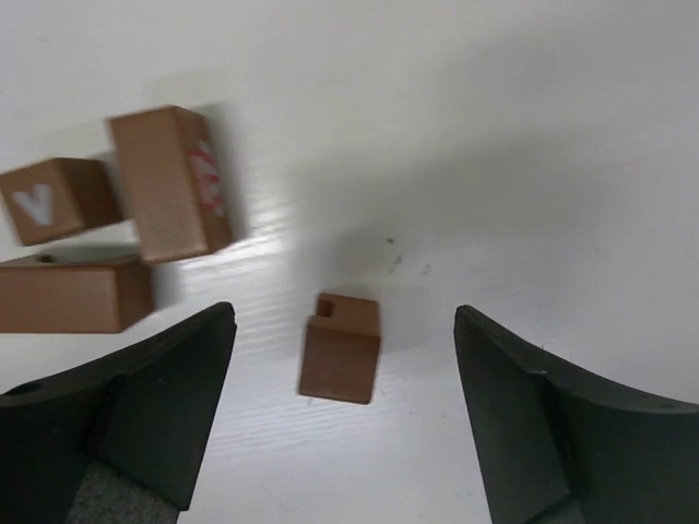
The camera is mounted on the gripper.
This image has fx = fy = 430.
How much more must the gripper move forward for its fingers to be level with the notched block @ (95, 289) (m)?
Looks like 0.023 meters.
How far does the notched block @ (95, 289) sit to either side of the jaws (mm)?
About 105 millimeters left, I think.
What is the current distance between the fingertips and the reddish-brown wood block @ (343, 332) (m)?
About 0.017 meters straight-line.
